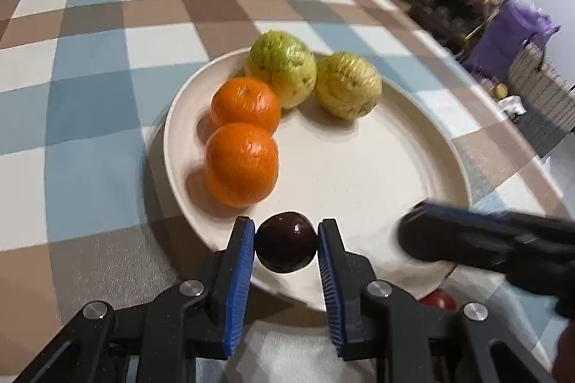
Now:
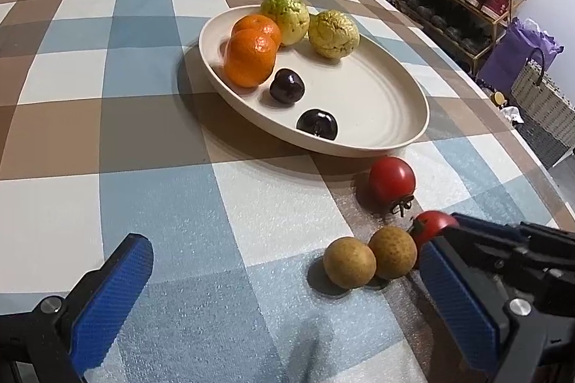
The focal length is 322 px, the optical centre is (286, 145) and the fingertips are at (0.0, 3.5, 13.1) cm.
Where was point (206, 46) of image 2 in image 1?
[177, 131]
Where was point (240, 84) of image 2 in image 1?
[228, 205]
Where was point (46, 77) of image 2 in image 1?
out of view
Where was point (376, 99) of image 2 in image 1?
[404, 172]
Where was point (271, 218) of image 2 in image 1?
out of view
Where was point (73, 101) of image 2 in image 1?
[14, 252]
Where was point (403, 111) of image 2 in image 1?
[435, 183]
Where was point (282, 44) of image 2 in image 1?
[277, 107]
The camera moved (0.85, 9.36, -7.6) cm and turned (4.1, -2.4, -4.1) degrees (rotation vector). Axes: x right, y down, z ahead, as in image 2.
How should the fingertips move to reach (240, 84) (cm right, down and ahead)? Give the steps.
In image 1: (228, 205)
Lens distortion: small
With the camera's turn undone = (228, 205) rotated by (-4.1, 2.4, 4.1) degrees = (236, 225)
Disparity in y = 225 - 84 = 141 px
Pixels from centre = 225 - 145 = 80 px
Depth = (focal length * move down - pixels from centre * move ahead) / disparity = (322 * 9.36 - 80 * (-7.6)) / 141 = (3013.92 - (-608)) / 141 = 3621.92 / 141 = 25.7 cm
Right of the camera = (x - centre x) * depth / focal length = (240 - 286) * 25.7 / 322 = -3.7 cm
Down from the camera = (y - centre y) * depth / focal length = (84 - 145) * 25.7 / 322 = -4.9 cm
From the fingertips = (right, down, depth) - fingertips = (-3.7, -4.9, 25.7) - (0.0, 3.5, 13.1) = (-3.7, -8.4, 12.6) cm
If I closed now, would that point be between the fingertips? no
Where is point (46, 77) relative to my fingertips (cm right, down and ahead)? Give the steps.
In image 1: out of view, so can't triangulate
Depth: about 21.3 cm
Right of the camera: about -20.5 cm
Down from the camera: about -5.8 cm
From the fingertips = (right, down, depth) - fingertips = (-20.5, -5.8, 21.3) - (0.0, 3.5, 13.1) = (-20.5, -9.3, 8.2) cm
If I closed now, would that point be between the fingertips? no
